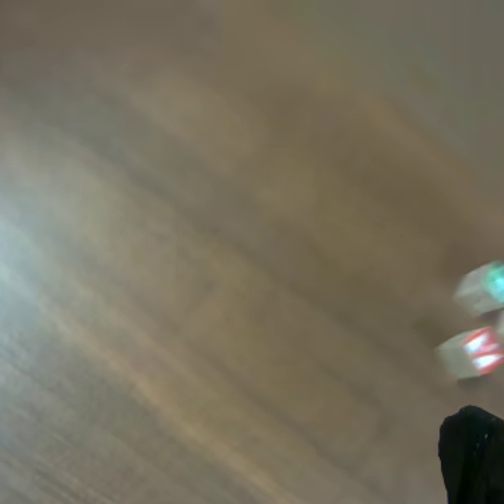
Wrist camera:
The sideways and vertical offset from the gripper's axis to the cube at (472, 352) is 19.5 centimetres right and 15.5 centimetres down.
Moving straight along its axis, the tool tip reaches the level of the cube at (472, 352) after 23.5 centimetres.
